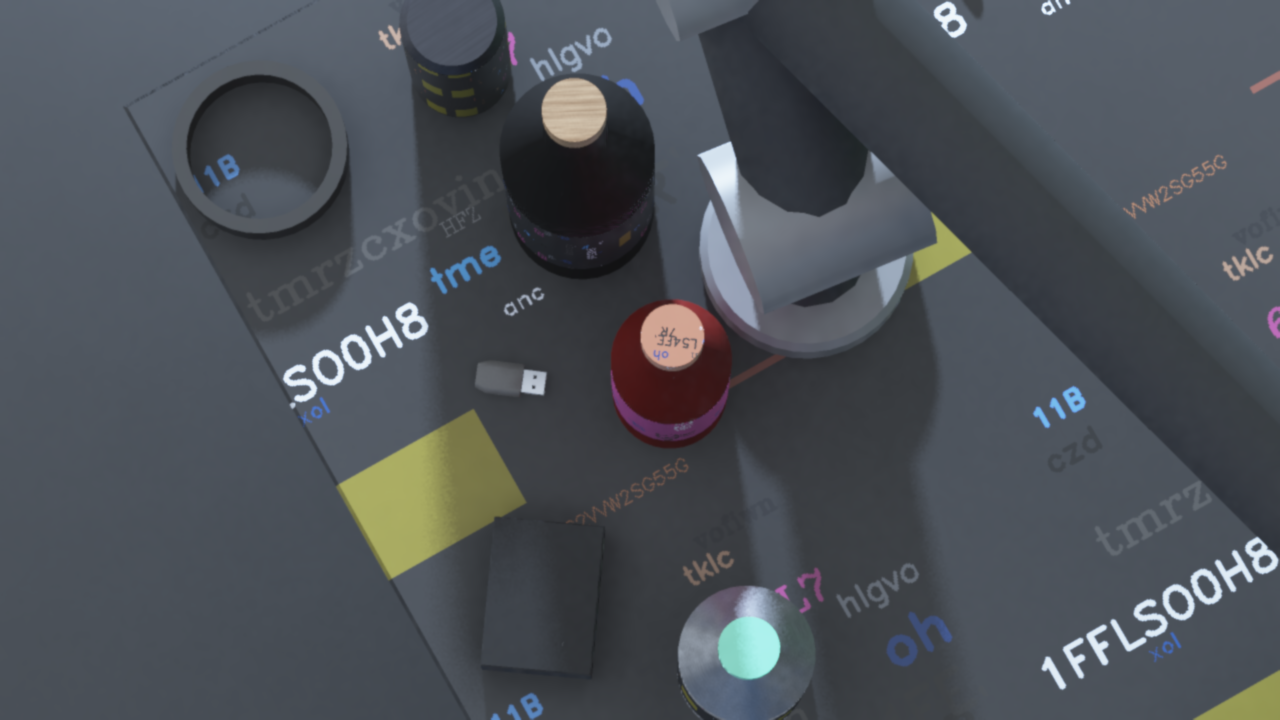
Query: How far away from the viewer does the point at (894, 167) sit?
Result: 2.37 m
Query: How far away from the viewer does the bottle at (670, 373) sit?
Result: 2.48 m
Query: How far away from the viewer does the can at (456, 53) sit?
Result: 2.57 m
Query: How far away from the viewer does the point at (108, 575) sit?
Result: 3.44 m
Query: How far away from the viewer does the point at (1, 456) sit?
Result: 3.45 m
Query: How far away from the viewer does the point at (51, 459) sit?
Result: 3.45 m
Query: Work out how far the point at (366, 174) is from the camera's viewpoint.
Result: 2.69 m
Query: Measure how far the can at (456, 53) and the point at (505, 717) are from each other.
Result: 0.35 m
